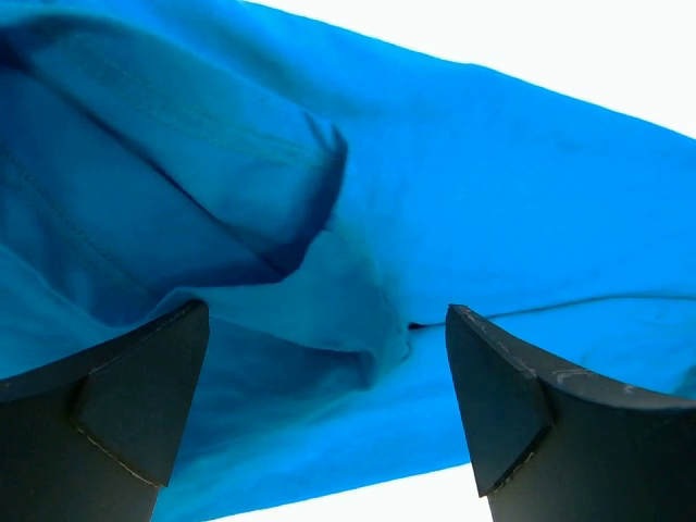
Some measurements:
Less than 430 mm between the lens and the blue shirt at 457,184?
yes
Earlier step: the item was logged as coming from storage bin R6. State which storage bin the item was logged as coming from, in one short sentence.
It was logged as coming from storage bin R6.
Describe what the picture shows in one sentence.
Two dark gripper fingers are positioned over a folded, rumpled piece of blue fabric lying on a white surface.
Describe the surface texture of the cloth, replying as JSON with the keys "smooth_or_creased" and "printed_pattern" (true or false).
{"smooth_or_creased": "creased", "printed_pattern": false}
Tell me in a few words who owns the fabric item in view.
Can't tell from the photo.
